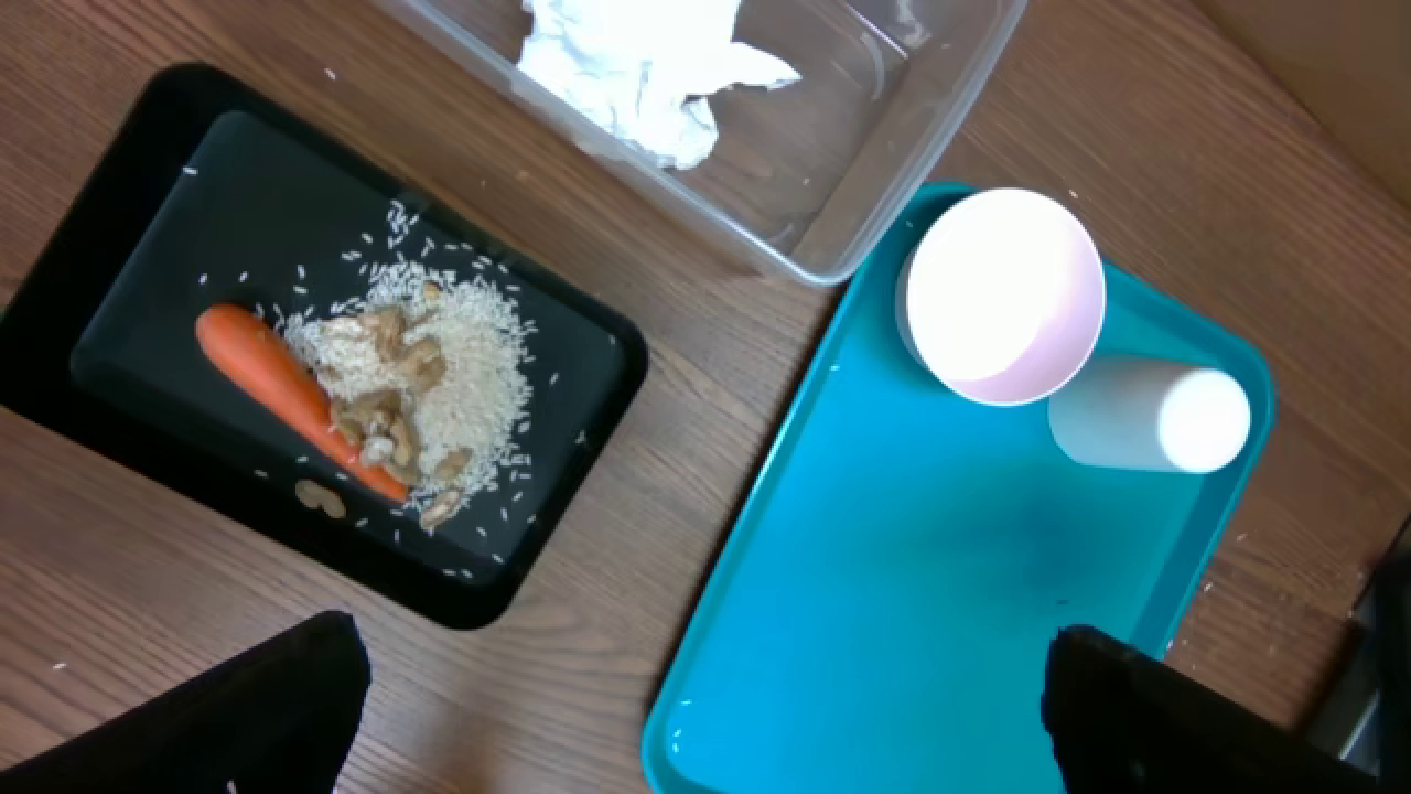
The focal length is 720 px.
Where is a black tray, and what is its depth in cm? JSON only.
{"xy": [223, 197], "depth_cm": 37.0}
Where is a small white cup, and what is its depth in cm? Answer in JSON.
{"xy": [1149, 415], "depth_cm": 38.7}
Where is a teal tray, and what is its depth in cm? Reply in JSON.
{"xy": [933, 541], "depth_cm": 45.3}
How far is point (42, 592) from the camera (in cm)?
37.4
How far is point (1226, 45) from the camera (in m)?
0.462
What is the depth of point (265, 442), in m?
0.383
